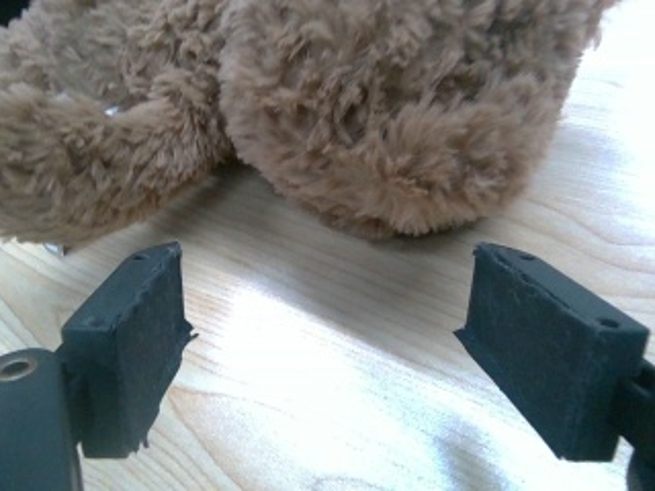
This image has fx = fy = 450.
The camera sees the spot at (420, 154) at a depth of 0.122 m.
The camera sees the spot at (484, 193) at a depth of 0.128 m.
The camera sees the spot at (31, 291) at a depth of 0.182 m.
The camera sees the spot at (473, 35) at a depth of 0.113 m.
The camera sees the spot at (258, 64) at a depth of 0.129 m.
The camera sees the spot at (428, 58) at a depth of 0.115 m.
